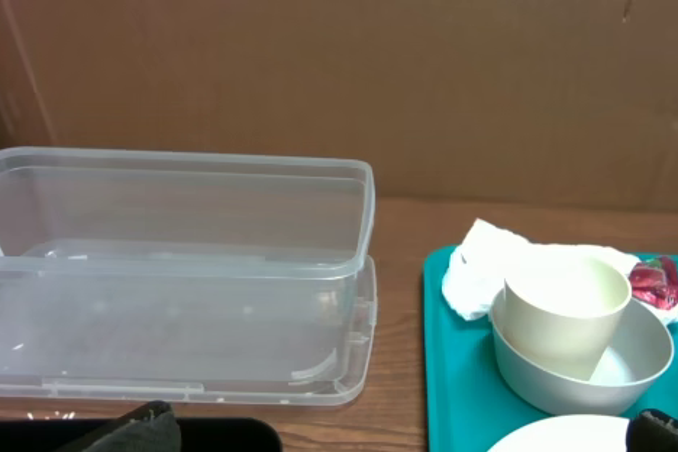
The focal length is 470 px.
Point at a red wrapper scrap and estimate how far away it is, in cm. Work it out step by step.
Location: (654, 277)
Endpoints: (649, 261), (663, 308)
Size in the image = √((663 − 649)² + (308 − 261)²) = 49 px
True size ≈ 4.1 cm
Depth = focal length × true size ÷ size in the image = 470 × 4.1 ÷ 49 = 39.3 cm
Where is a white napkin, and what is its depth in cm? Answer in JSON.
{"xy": [486, 252], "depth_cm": 44.2}
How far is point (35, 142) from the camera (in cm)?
60.9
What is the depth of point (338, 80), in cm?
54.8
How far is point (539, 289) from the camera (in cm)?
31.4
